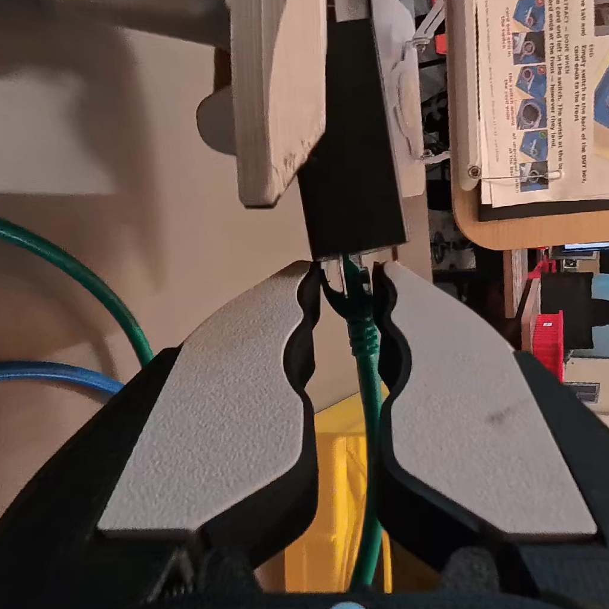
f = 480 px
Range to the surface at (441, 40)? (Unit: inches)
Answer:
I'd estimate 60.4 in.
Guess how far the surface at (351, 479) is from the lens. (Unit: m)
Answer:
Its depth is about 0.310 m.
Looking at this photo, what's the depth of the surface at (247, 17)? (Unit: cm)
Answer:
Roughly 8.6 cm.
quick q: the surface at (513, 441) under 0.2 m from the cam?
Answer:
Yes.
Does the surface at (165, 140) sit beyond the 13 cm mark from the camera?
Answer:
Yes.
